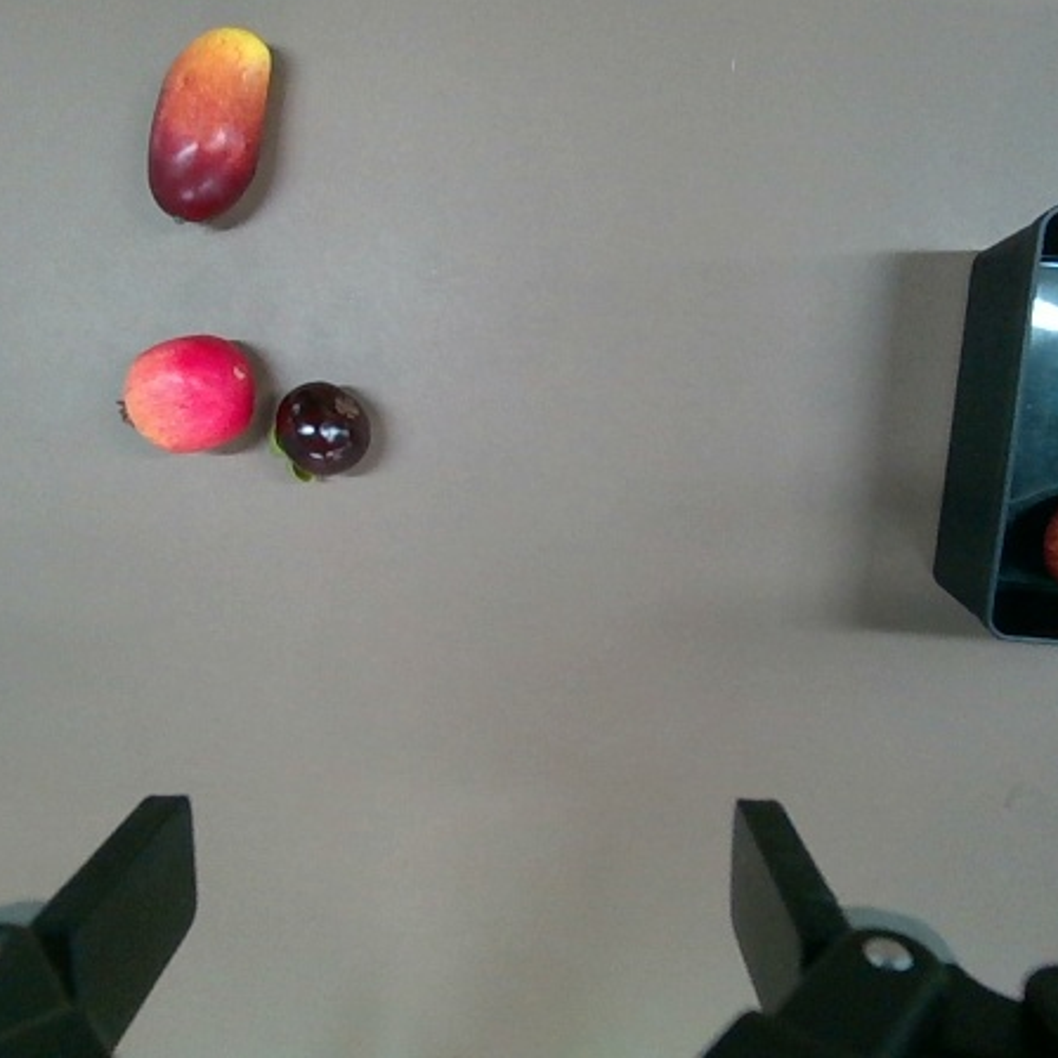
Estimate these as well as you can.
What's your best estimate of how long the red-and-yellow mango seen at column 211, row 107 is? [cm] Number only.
11.5
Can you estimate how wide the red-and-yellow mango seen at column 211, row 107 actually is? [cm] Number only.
6.2
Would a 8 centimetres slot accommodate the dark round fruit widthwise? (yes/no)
yes
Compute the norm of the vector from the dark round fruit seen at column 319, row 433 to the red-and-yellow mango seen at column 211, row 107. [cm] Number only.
20.6
